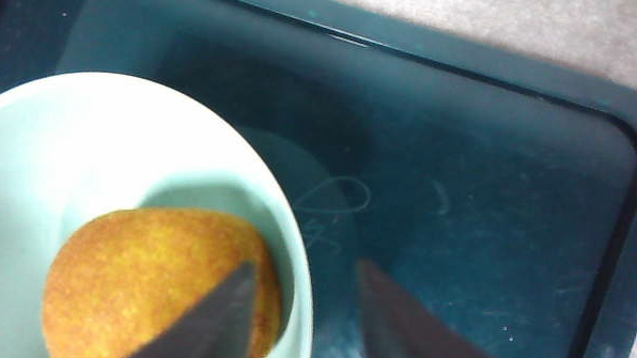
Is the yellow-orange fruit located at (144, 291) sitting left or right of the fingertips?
left
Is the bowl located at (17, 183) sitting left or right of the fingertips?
left
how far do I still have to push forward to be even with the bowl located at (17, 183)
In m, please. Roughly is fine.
0.04 metres
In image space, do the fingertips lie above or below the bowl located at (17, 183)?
below
